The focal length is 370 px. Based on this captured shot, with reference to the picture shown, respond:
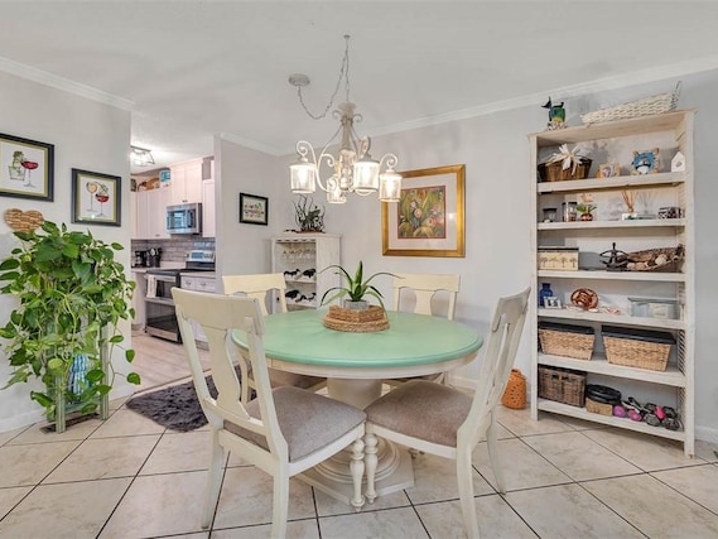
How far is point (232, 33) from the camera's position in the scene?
195cm

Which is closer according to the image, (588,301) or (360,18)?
(360,18)

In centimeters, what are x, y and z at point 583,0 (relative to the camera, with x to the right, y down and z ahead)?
(104, -125, 176)

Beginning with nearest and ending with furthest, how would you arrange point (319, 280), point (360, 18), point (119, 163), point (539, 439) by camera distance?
1. point (360, 18)
2. point (539, 439)
3. point (119, 163)
4. point (319, 280)

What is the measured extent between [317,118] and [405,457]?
8.63 feet

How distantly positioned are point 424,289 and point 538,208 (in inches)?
38.8

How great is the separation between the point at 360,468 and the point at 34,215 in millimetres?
2500

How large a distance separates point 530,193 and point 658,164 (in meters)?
0.73

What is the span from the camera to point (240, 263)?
3.80 m

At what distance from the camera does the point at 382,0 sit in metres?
1.72

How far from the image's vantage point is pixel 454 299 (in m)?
2.50

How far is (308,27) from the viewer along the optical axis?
189 cm

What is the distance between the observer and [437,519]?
1.59 m

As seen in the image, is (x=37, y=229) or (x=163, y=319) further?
(x=163, y=319)

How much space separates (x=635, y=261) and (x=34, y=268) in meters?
3.54

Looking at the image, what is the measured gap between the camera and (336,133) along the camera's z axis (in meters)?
3.25

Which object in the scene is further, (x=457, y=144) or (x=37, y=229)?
(x=457, y=144)

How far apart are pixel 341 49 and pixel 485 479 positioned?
2418 mm

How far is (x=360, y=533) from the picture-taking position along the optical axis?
1.49 meters

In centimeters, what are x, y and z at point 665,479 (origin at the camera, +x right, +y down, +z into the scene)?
(152, 104, 191)

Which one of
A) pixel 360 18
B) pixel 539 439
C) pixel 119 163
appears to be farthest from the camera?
pixel 119 163

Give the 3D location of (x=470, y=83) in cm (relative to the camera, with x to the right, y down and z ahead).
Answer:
(76, -127, 257)

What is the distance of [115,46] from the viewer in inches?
80.4
